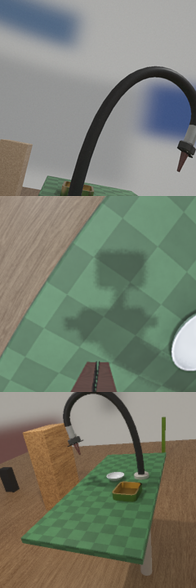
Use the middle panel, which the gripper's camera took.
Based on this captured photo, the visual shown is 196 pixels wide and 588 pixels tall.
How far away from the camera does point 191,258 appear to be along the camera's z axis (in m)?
0.29

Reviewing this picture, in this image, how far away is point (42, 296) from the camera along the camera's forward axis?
11.03 inches

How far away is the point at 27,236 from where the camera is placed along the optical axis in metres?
1.03

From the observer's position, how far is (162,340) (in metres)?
0.33

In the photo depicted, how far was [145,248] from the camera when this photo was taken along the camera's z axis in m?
0.28

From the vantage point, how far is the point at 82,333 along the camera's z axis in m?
0.31

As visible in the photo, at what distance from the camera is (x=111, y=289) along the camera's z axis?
0.29 metres
